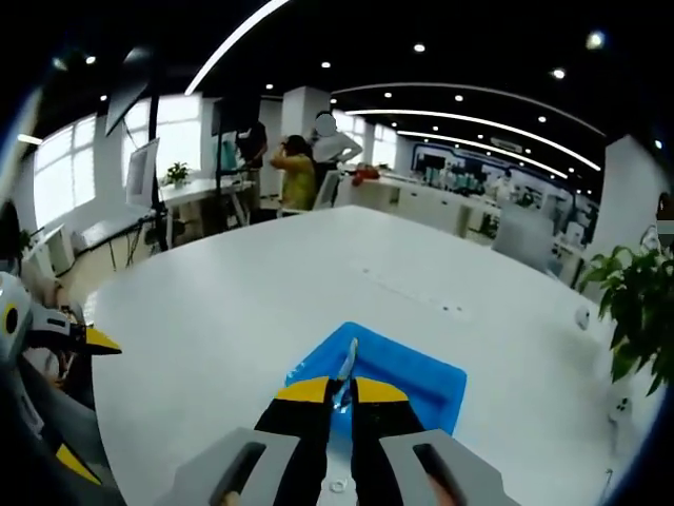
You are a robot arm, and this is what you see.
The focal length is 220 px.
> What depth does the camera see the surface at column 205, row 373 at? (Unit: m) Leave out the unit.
0.23
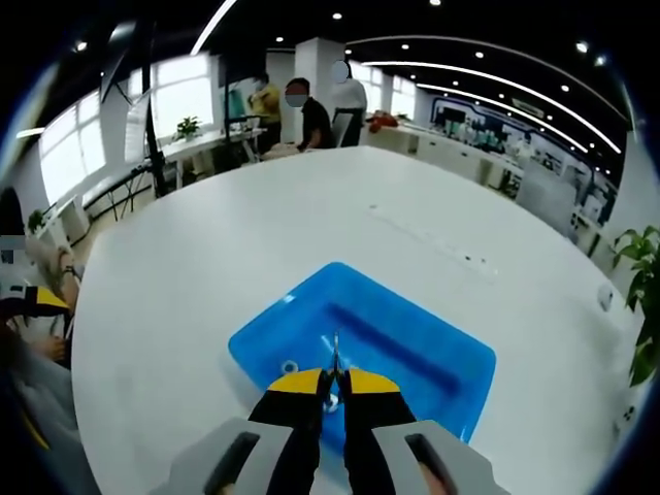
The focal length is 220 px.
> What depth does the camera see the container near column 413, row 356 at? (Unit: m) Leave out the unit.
0.17
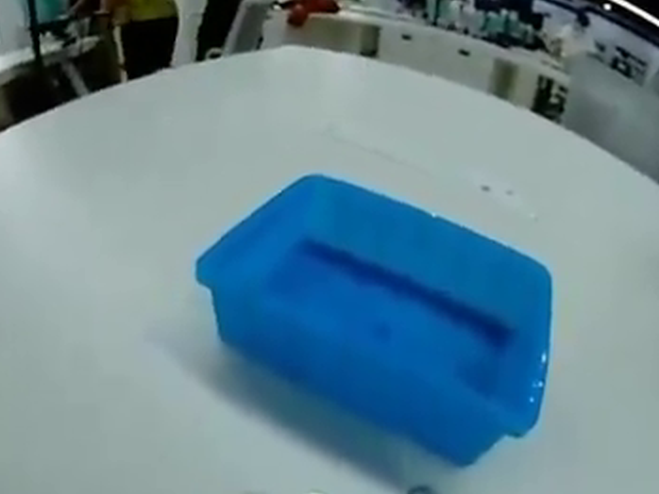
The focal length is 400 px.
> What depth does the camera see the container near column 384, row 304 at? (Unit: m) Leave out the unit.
0.24
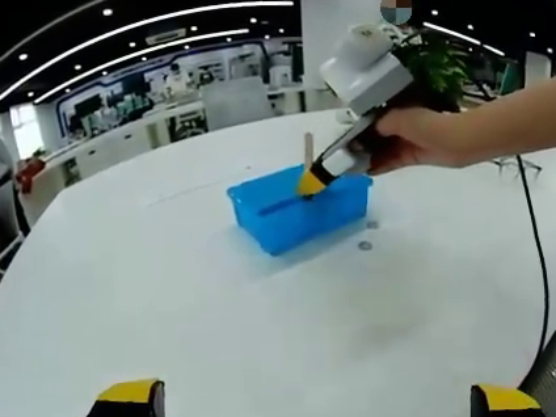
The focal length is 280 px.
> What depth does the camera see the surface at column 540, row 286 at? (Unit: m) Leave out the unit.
0.20
